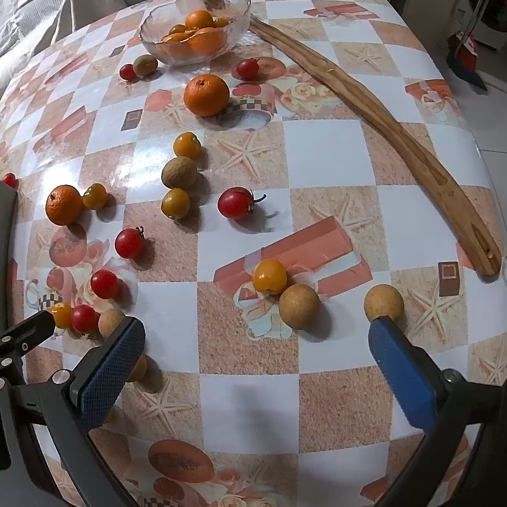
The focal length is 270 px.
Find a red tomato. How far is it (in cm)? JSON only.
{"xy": [104, 283], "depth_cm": 16.4}
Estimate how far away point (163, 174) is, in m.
0.178
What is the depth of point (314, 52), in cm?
21.0
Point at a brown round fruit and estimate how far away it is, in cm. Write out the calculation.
Position in the image: (299, 302)
Opposite edges: (283, 321), (314, 290)
Size in the image = sqrt((314 - 283)^2 + (321 - 290)^2) = 44 px
Actual size ≈ 2.5 cm
Depth = focal length * actual size / size in the image = 270 * 2.5 / 44 = 15.3 cm
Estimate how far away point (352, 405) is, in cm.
14.5
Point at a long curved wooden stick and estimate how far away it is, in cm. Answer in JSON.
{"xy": [475, 238], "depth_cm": 15.0}
